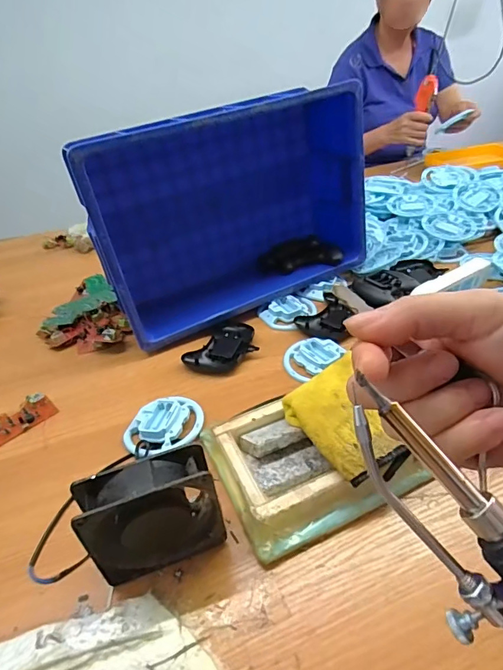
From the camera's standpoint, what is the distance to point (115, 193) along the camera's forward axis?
71.5 cm

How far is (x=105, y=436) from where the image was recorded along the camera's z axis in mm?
565

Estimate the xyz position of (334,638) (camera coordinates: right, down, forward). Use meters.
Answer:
(0.071, 0.260, 0.369)

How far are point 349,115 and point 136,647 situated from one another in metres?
0.76

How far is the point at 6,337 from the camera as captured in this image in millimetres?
777

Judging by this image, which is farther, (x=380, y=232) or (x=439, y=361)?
(x=380, y=232)

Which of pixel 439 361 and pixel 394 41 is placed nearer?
pixel 439 361

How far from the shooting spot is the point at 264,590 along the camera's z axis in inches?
15.96

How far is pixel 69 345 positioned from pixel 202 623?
1.643 feet

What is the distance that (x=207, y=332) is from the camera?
28.09 inches

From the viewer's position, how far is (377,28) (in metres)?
1.33

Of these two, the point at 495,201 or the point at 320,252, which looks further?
the point at 495,201

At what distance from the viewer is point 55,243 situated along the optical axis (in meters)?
1.08

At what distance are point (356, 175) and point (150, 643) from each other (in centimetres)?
71.7

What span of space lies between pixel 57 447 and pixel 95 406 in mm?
80

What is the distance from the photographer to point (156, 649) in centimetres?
37.2

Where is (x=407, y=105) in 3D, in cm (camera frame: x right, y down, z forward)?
(50.8, -75.0, 140.6)

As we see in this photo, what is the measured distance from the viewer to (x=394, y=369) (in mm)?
188

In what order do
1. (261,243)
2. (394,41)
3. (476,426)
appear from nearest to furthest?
(476,426) → (261,243) → (394,41)

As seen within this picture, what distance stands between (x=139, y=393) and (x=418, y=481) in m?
0.39

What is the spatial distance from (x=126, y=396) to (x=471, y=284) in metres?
0.61

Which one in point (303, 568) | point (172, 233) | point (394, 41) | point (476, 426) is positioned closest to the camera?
point (476, 426)

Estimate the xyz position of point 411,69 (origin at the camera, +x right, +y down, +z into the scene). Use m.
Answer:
(0.511, -0.850, 1.377)
